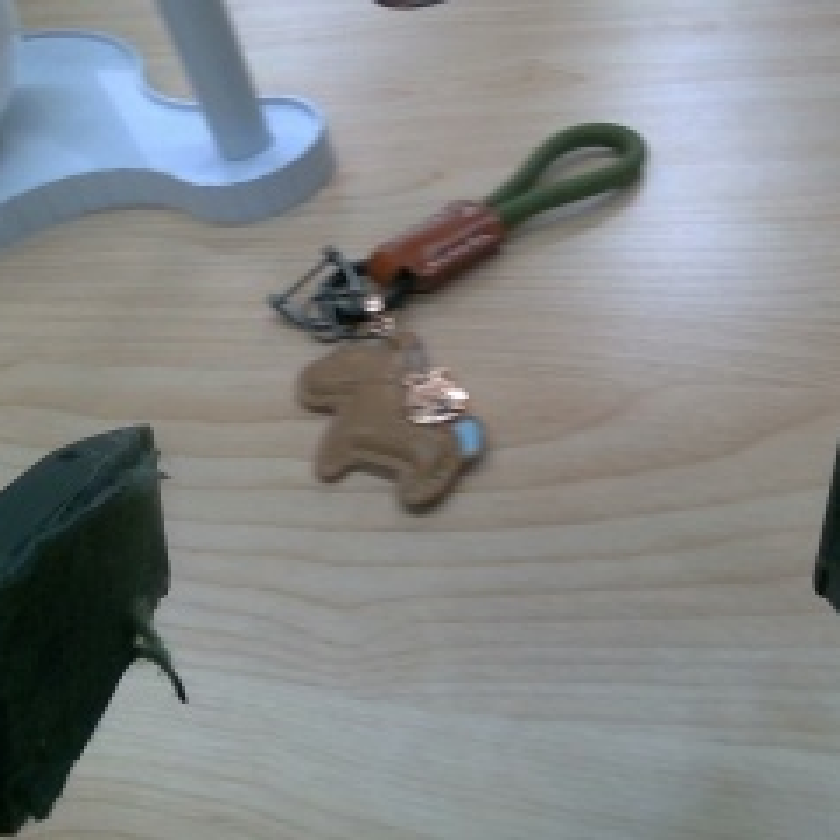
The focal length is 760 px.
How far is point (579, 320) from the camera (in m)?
0.209
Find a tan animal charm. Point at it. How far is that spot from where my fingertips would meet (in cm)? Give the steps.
Where the fingertips would meet: pixel (489, 464), depth ≈ 11.2 cm
Tan animal charm: pixel (407, 435), depth ≈ 18.5 cm
Forward = object depth − fingertip depth = 18.5 − 11.2 = 7.3 cm
Right of the fingertips ≈ -1.4 cm
Down from the fingertips ≈ -0.3 cm
Distance = √(forward² + right² + down²) = √(7.3² + (-1.4)² + (-0.3)²) = 7.4 cm
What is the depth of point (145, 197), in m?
0.272
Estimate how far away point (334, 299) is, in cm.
22.0
